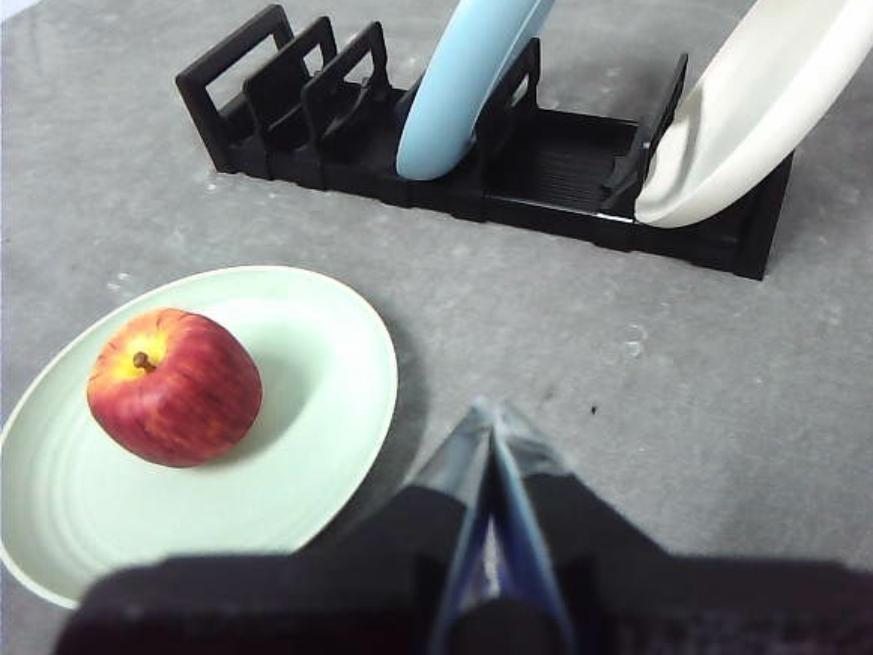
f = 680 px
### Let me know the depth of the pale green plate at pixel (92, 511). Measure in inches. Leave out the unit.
12.8

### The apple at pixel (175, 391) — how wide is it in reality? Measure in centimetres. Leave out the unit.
7.5

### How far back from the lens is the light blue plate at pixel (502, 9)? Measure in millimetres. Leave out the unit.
327

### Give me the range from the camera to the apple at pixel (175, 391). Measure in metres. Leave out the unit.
0.296

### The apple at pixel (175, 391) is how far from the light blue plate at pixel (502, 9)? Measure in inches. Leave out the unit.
9.1

